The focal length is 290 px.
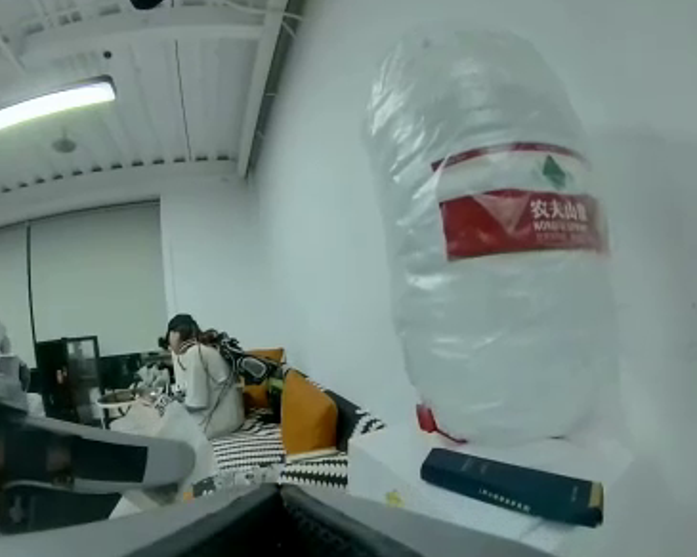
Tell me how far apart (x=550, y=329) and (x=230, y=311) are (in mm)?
2812

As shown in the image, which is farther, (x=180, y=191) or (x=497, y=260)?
(x=180, y=191)

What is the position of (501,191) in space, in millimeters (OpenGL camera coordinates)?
(130, 76, -244)

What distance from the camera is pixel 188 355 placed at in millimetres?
1365

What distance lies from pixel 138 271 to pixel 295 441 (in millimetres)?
2644

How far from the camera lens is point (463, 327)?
260 mm

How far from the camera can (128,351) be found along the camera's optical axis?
2430mm

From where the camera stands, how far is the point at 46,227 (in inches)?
88.17

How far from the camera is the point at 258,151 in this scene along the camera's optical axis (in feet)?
8.714

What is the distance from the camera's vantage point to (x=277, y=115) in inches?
78.49

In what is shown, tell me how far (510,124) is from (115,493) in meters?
0.388

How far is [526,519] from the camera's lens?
0.575 feet

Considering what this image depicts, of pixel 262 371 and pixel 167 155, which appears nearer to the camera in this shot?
pixel 262 371

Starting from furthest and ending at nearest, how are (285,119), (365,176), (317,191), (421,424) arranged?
(285,119), (317,191), (365,176), (421,424)

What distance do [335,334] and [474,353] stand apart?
3.422 feet

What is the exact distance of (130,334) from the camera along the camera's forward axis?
2.467 meters

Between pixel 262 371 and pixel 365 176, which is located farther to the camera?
pixel 262 371

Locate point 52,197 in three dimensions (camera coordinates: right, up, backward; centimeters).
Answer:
(-309.0, 110.0, -218.9)

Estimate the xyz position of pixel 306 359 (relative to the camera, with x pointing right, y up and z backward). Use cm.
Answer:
(-24.1, -47.7, -165.0)

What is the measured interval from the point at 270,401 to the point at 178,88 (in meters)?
2.387

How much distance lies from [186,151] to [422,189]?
312.4 centimetres

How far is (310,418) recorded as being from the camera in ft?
3.253

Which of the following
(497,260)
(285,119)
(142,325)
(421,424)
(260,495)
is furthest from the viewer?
(142,325)
